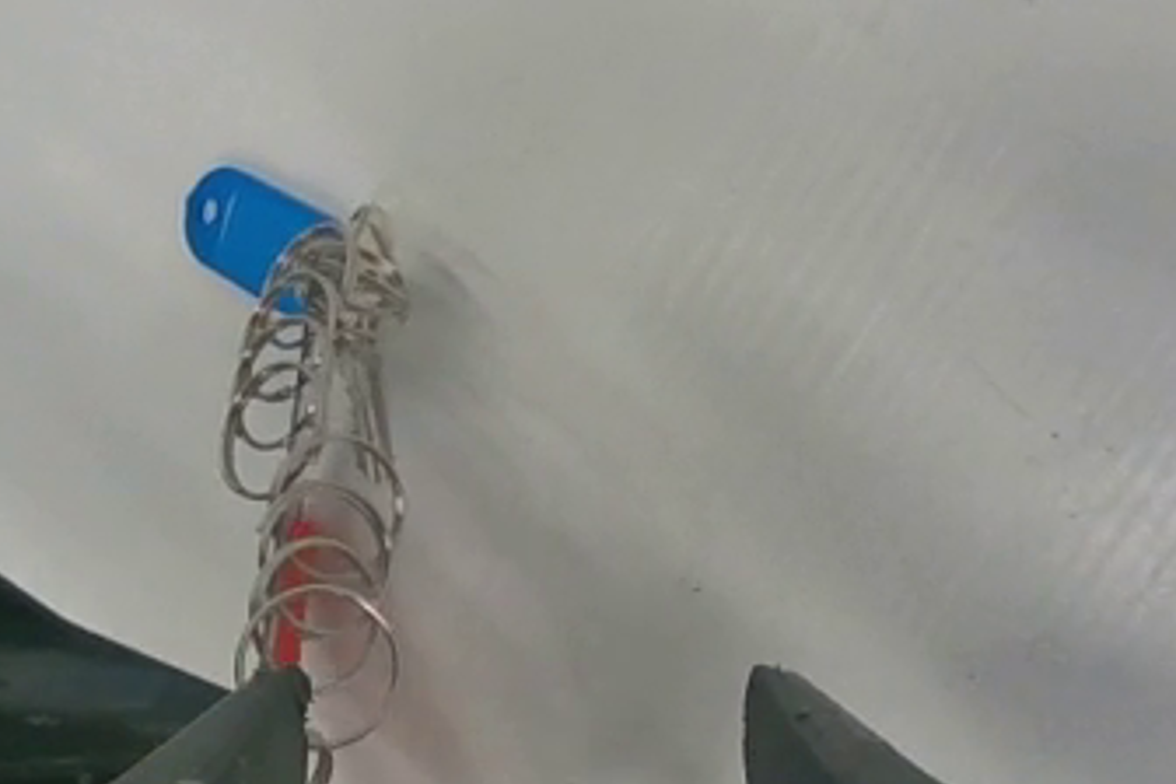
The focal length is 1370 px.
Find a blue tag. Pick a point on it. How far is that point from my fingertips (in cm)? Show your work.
Where the fingertips would meet: at (523, 701), depth ≈ 14.9 cm
Blue tag: at (246, 225), depth ≈ 29.0 cm
Forward = object depth − fingertip depth = 29.0 − 14.9 = 14.1 cm
Right of the fingertips ≈ -6.0 cm
Down from the fingertips ≈ -8.4 cm
Distance = √(forward² + right² + down²) = √(14.1² + (-6.0)² + (-8.4)²) = 17.5 cm
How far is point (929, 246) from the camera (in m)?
0.222
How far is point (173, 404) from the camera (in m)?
0.306
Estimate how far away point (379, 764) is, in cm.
27.8
